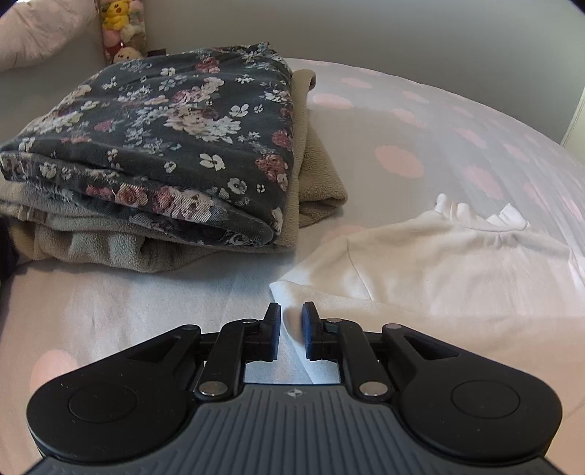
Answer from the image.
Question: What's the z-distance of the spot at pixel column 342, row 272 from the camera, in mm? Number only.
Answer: 199

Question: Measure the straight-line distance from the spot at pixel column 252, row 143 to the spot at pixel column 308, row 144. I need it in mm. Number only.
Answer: 73

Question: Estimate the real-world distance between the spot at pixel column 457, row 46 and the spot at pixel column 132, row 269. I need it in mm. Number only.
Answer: 1754

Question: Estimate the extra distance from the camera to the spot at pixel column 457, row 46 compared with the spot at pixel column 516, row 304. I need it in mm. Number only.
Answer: 827

